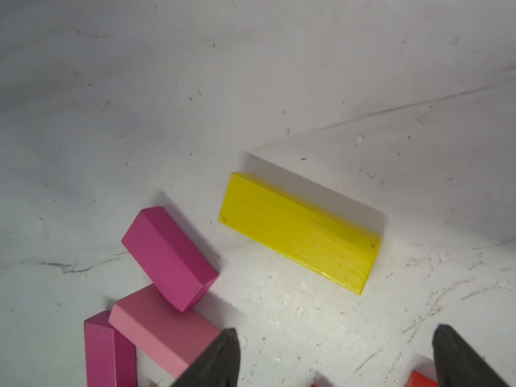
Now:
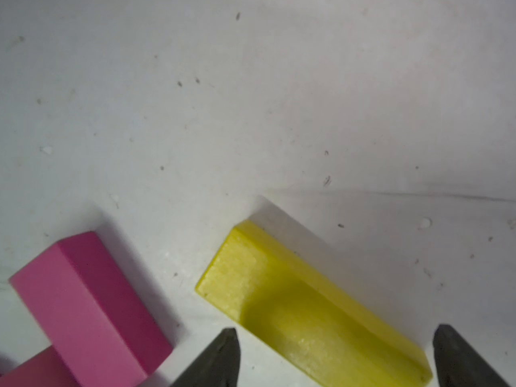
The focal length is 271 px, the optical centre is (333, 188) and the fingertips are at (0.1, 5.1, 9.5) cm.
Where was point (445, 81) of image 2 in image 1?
[347, 37]
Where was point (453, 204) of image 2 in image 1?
[375, 120]
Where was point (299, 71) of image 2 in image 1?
[255, 65]
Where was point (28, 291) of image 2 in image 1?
[131, 244]
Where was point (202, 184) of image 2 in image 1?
[214, 157]
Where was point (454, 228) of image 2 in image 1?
[380, 137]
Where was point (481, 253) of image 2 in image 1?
[404, 150]
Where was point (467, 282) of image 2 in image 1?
[400, 175]
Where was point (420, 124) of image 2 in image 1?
[338, 72]
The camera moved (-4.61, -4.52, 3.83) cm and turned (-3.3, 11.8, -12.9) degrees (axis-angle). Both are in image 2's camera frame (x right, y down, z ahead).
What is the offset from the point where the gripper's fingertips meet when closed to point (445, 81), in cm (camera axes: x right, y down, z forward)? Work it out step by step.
In image 1: (347, 37)
Lens distortion: small
Without the rotation = (347, 37) rotated by (3.3, -11.8, 12.9) degrees = (327, 17)
Disparity in x = 327 − 445 = -118 px
Pixels from centre = 327 − 333 = -6 px
Depth = (focal length × move right − pixels from centre × move ahead) / disparity = (271 × (-4.61) − (-6) × 3.83) / (-118) = (-1249.31 − (-22.98)) / (-118) = -1226.33 / (-118) = 10.4 cm
Right of the camera ≈ 4.3 cm
Down from the camera ≈ -3.8 cm
Offset = (right, down, depth) − fingertips = (4.3, -3.8, 10.4) − (0.1, 5.1, 9.5) = (4.2, -8.9, 0.9) cm
Would the fingertips close on that exact spot? no
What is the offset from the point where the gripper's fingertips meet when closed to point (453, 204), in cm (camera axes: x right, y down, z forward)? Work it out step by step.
In image 1: (375, 120)
Lens distortion: small
Without the rotation = (375, 120) rotated by (3.3, -11.8, 12.9) degrees = (335, 109)
Disparity in x = 335 − 453 = -118 px
Pixels from centre = 335 − 333 = 2 px
Depth = (focal length × move right − pixels from centre × move ahead) / disparity = (271 × (-4.61) − 2 × 3.83) / (-118) = (-1249.31 − 7.66) / (-118) = -1256.97 / (-118) = 10.7 cm
Right of the camera = (x − centre x) × depth / focal length = (453 − 333) × 10.7 / 271 = 4.7 cm
Down from the camera = (y − centre y) × depth / focal length = (204 − 188) × 10.7 / 271 = 0.6 cm
Offset = (right, down, depth) − fingertips = (4.7, 0.6, 10.7) − (0.1, 5.1, 9.5) = (4.6, -4.5, 1.2) cm
Would the fingertips close on that exact spot? no
